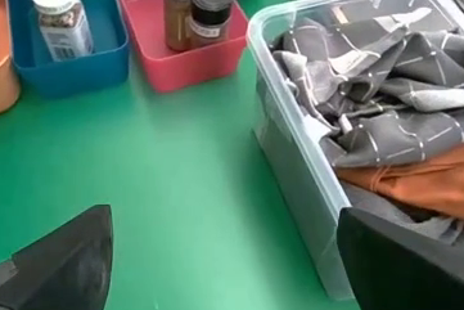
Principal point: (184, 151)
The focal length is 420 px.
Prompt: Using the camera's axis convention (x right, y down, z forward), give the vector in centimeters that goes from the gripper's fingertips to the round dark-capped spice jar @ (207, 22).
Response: 1.0, -15.6, 33.2

